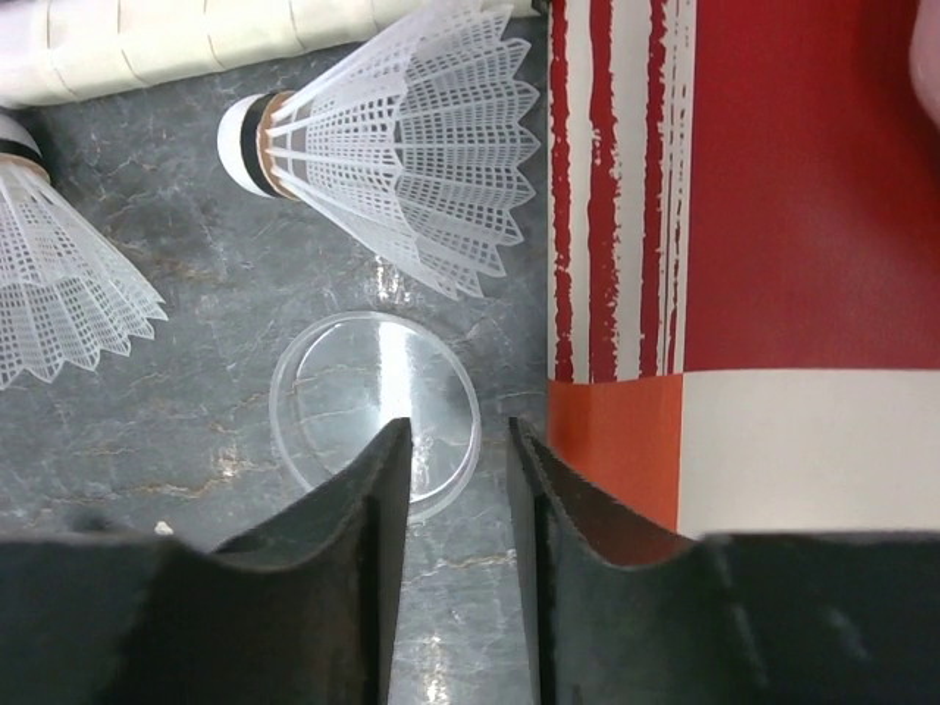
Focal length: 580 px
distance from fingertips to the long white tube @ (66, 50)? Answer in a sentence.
Measured from the fingertips, the long white tube @ (66, 50) is 14.4 cm away.
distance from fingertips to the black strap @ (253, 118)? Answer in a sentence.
Measured from the fingertips, the black strap @ (253, 118) is 9.4 cm away.
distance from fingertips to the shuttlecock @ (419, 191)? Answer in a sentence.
Measured from the fingertips, the shuttlecock @ (419, 191) is 6.7 cm away.
